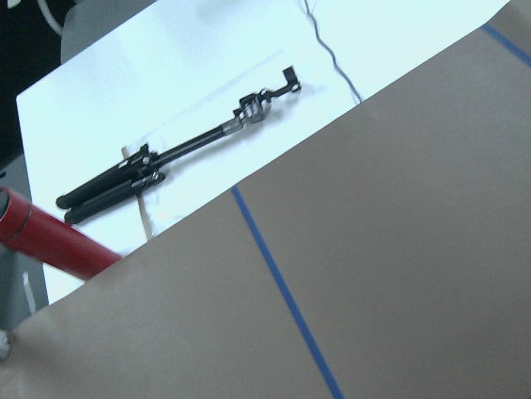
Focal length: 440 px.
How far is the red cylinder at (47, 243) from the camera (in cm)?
60.3
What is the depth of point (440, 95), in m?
0.571
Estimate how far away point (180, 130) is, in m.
0.836
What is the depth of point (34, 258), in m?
0.608
